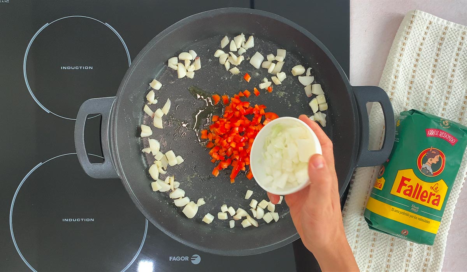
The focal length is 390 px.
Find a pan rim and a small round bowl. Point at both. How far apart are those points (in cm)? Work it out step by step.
Pan rim: pixel (130, 74), depth ~ 49.8 cm
Small round bowl: pixel (261, 150), depth ~ 46.6 cm
Offset across the image ~ 19.2 cm
Depth offset = 49.8 - 46.6 = 3.2 cm
Distance = sqrt(offset across the image**2 + depth offset**2) = sqrt(19.2**2 + 3.2**2) = 19.5 cm
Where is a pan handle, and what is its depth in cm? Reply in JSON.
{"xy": [104, 137], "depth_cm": 51.3}
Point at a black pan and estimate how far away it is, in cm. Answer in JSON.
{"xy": [189, 143], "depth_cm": 54.8}
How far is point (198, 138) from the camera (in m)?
0.548
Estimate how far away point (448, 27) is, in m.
0.528
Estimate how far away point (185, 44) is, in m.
0.557
